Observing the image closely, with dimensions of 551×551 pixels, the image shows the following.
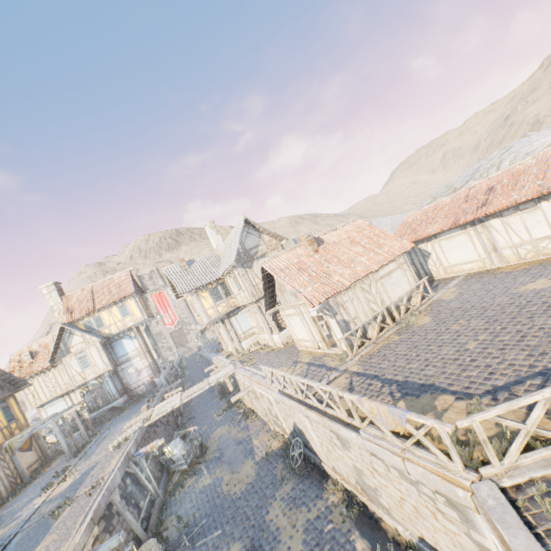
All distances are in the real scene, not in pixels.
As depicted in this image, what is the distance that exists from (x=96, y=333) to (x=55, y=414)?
893cm

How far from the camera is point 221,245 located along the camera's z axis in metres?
26.0

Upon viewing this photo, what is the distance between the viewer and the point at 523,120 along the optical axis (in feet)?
233

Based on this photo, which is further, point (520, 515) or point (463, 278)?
point (463, 278)

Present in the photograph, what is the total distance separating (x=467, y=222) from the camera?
1430 centimetres

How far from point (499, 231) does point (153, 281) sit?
67456mm

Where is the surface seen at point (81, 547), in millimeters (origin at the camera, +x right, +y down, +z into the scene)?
(-6513, 9112, 9242)

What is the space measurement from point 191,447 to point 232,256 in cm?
1253

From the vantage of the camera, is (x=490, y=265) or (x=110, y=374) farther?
(x=110, y=374)

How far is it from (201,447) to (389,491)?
44.1ft

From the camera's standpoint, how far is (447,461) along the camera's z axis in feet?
17.4

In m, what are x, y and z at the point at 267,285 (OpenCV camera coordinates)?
(-0.48, 0.59, 16.31)

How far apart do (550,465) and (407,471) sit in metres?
2.58

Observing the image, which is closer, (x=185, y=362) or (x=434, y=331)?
(x=434, y=331)

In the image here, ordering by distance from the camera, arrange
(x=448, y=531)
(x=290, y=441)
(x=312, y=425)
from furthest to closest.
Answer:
(x=290, y=441) → (x=312, y=425) → (x=448, y=531)

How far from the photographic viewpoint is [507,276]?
42.9 feet

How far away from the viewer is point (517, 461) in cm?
475

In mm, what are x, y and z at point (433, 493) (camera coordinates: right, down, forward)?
(3396, 4691, 5922)

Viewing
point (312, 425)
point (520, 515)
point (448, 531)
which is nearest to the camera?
point (520, 515)

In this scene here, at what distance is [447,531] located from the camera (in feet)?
20.0

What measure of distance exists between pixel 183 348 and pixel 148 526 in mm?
44960

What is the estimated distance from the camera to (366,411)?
6828 millimetres

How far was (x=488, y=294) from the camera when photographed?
12.3 metres
